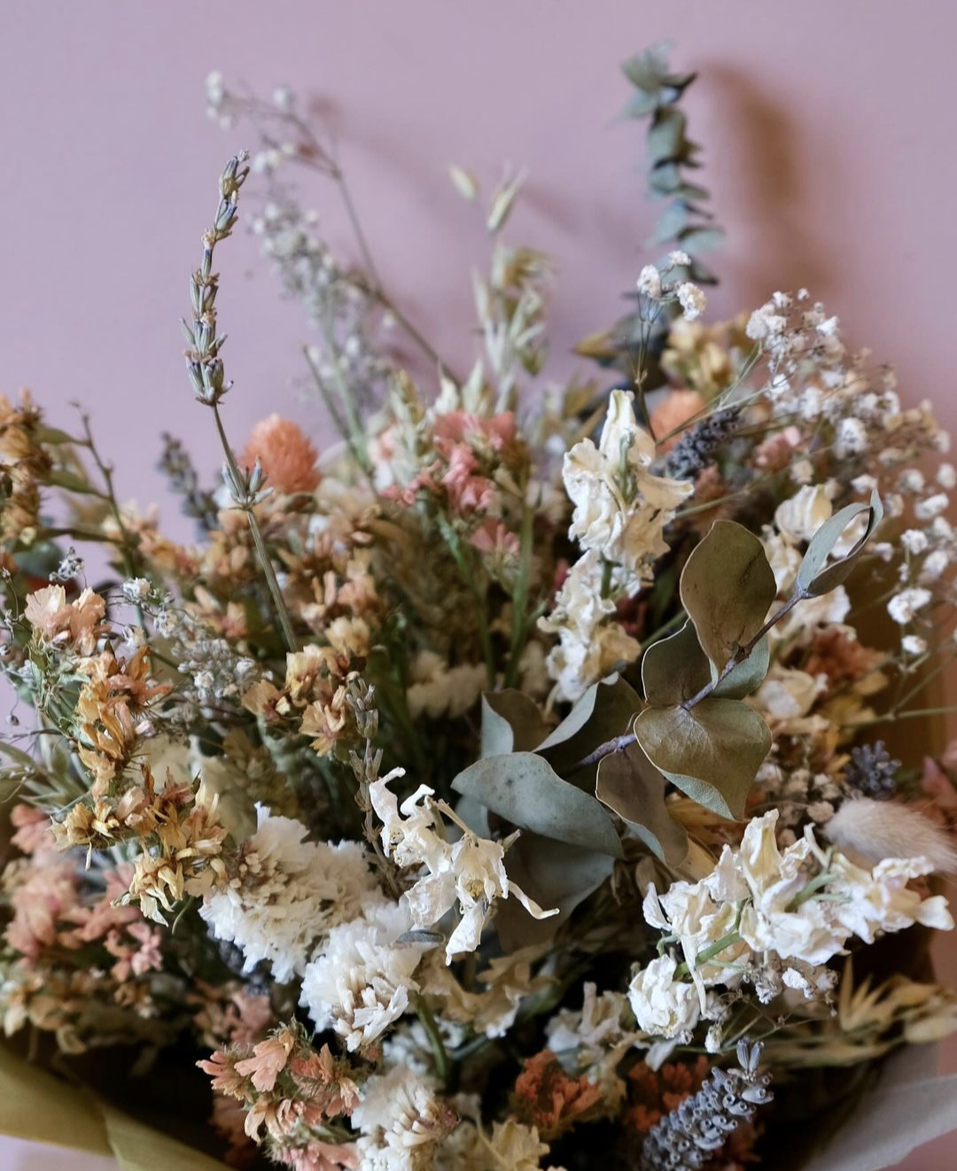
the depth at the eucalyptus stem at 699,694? ~405 mm
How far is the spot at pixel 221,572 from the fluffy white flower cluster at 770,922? ~226 mm
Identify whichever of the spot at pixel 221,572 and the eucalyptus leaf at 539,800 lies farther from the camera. the spot at pixel 221,572
